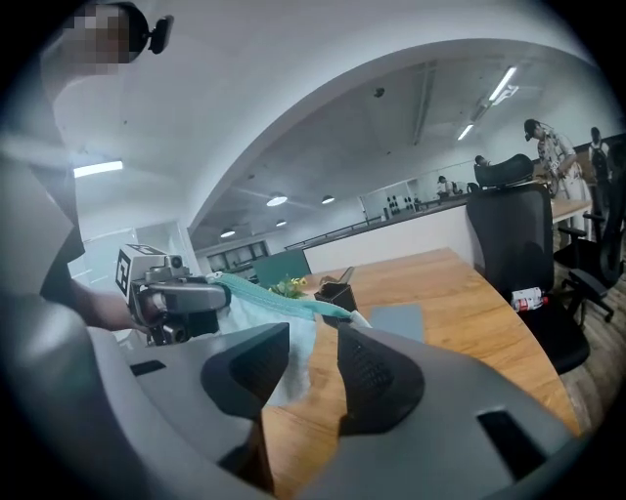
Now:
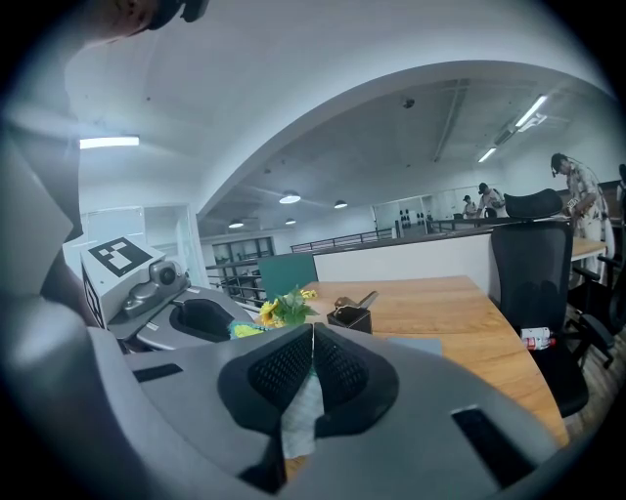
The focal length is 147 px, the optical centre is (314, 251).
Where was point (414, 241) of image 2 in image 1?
[395, 222]
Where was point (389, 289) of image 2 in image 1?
[375, 269]
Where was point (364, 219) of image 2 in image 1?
[353, 211]
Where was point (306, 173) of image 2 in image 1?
[290, 173]
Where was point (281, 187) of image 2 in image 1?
[267, 189]
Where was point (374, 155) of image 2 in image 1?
[353, 147]
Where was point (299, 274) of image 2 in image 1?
[292, 269]
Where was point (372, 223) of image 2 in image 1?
[361, 213]
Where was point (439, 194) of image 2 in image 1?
[424, 177]
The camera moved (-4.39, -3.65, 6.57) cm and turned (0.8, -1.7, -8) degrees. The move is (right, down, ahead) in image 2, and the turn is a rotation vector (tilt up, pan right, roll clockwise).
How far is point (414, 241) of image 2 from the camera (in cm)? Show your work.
In image 1: (395, 222)
Lens distortion: too large to triangulate
Depth ≈ 72.5 cm
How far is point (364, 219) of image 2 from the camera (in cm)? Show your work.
In image 1: (353, 211)
Lens distortion: small
Corrected for the turn = (353, 211) rotated by (-0.8, 1.7, 8) degrees = (363, 219)
Parallax in x = 363 − 364 = -1 px, too small to triangulate
Depth ≈ 538.2 cm
